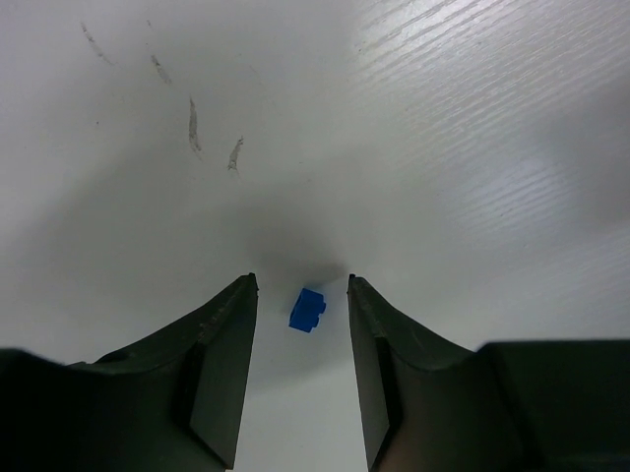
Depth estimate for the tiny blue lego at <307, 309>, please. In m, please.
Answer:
0.161 meters
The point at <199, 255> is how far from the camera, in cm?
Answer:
15.6 centimeters
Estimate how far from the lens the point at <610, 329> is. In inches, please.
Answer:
6.6 inches
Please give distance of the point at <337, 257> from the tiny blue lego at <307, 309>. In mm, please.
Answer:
26 millimeters
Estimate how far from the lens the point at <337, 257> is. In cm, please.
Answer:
15.6 centimeters
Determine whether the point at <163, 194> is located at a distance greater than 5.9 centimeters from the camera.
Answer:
yes
